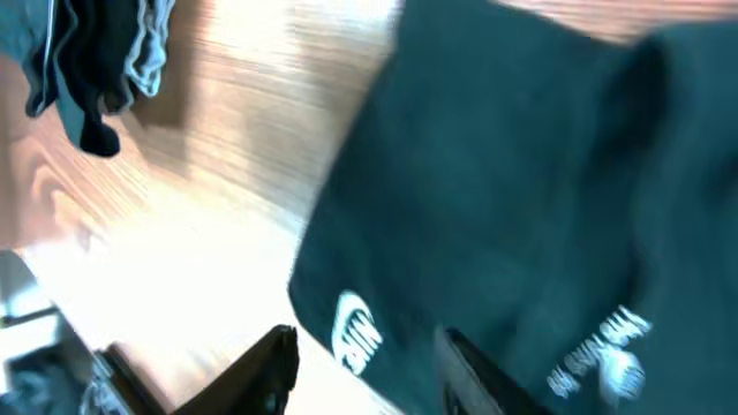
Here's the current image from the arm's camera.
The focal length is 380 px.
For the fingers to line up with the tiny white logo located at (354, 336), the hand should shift 5 mm to the left.
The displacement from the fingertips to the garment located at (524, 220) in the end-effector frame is 59 mm to the right, 9 mm up and 52 mm forward.
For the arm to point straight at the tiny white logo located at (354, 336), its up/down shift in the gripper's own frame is 57 mm down.
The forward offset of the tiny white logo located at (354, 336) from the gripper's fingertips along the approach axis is 63 mm.
